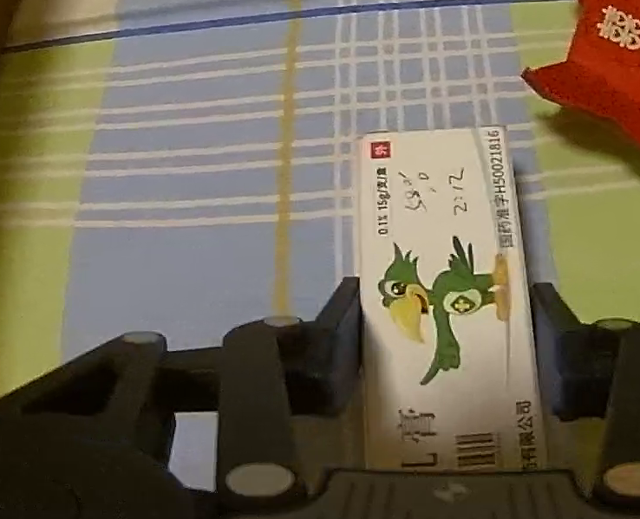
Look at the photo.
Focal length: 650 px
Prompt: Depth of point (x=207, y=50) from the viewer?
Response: Approximately 8 inches

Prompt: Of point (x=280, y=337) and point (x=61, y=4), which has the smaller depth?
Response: Point (x=280, y=337)

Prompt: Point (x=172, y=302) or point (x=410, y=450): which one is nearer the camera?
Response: Point (x=410, y=450)

